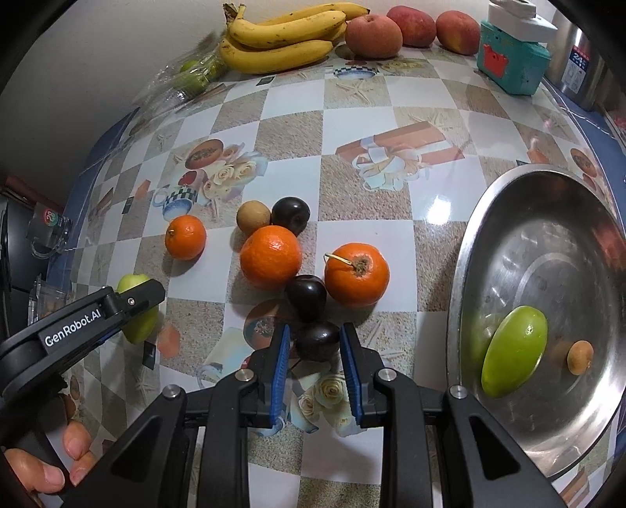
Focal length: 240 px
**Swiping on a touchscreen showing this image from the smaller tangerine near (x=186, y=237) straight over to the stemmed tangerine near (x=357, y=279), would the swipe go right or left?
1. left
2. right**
2. right

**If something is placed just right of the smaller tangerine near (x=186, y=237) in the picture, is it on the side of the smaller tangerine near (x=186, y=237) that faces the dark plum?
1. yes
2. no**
1. yes

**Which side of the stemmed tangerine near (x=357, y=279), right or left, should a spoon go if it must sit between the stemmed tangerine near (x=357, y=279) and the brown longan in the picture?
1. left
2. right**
1. left

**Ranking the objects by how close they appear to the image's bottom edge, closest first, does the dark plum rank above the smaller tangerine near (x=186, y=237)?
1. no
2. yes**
2. yes

